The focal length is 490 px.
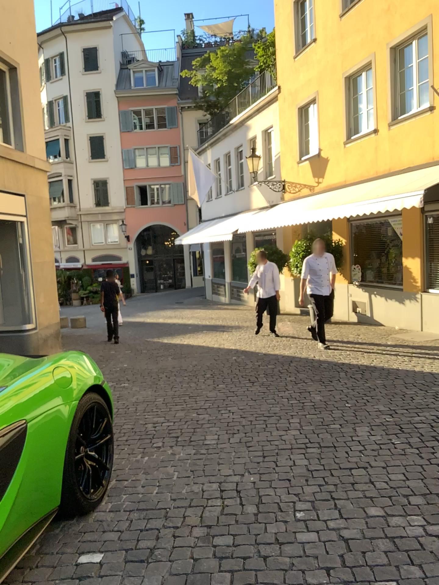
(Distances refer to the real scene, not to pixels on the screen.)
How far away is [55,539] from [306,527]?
51.7 inches

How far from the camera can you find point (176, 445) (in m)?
3.84

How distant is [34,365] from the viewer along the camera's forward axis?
267cm

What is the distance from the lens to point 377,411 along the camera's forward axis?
4215 millimetres

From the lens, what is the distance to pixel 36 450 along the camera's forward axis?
2336 millimetres

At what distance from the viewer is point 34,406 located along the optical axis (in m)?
2.35

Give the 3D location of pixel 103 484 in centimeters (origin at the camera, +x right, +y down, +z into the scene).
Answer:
(-72, 123, 302)

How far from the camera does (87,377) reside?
107 inches

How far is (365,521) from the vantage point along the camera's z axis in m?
2.47

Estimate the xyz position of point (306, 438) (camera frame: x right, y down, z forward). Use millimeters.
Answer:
(682, 1185, 3779)

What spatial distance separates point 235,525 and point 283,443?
125cm

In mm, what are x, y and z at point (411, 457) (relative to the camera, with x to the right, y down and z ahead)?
(1287, 1141, 3248)

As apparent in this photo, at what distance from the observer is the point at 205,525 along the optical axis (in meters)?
2.57

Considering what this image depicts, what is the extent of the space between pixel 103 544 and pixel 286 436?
1.79 meters

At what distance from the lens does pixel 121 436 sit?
415cm
